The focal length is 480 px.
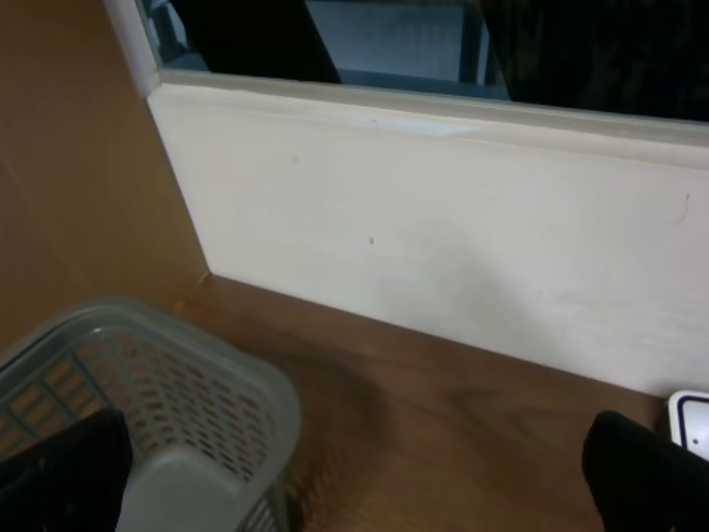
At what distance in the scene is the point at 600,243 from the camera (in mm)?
561

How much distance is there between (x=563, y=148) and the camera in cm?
50.5

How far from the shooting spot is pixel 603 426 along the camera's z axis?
88mm

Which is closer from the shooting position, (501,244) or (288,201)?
(501,244)

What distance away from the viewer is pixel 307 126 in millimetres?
617

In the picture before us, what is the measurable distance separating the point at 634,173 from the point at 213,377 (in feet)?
1.544

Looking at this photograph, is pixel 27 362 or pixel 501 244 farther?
pixel 501 244

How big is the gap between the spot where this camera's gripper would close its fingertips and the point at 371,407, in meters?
0.633

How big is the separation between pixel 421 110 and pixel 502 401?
1.394 feet

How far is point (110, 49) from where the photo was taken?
24.71 inches

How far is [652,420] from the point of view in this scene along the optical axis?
0.658 meters

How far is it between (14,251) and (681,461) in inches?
27.11

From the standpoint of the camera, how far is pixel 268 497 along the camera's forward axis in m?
0.359

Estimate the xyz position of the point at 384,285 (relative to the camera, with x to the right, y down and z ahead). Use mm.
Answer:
(48, 32, 765)

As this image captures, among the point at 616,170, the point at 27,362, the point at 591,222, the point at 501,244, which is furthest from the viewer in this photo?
the point at 501,244

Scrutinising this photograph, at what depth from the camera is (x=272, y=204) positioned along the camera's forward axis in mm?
743

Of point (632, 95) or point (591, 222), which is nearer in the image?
point (632, 95)

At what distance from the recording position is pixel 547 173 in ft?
1.739

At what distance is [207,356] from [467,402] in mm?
410

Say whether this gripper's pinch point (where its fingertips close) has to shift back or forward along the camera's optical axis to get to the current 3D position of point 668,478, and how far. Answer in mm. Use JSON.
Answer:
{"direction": "back", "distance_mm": 26}

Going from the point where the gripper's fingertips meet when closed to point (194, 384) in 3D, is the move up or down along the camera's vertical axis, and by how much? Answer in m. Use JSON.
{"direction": "down", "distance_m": 0.090}

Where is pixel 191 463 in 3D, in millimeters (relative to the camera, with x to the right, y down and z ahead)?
(-215, 259, 627)

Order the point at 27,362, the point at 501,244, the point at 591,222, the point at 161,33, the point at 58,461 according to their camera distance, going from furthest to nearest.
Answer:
the point at 161,33, the point at 501,244, the point at 591,222, the point at 27,362, the point at 58,461

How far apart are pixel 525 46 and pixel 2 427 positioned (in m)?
0.643

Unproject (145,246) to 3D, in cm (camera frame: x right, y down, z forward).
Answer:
(-33.8, -3.2, 77.2)

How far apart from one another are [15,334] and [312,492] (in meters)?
0.430

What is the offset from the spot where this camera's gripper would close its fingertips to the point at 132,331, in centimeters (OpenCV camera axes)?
(-23.2, 3.5, 40.5)
